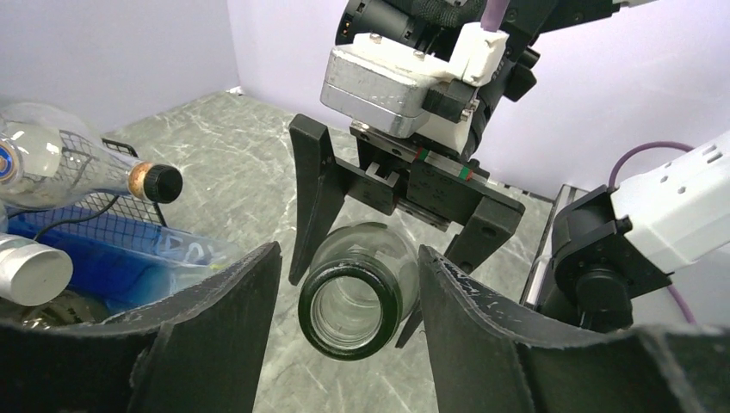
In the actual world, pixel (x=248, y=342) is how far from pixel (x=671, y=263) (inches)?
11.4 in.
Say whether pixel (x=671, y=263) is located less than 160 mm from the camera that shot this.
Nope.
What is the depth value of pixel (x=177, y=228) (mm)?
468 mm.
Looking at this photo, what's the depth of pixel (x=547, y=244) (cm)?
47.7 cm.
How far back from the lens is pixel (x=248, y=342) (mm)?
105 mm.
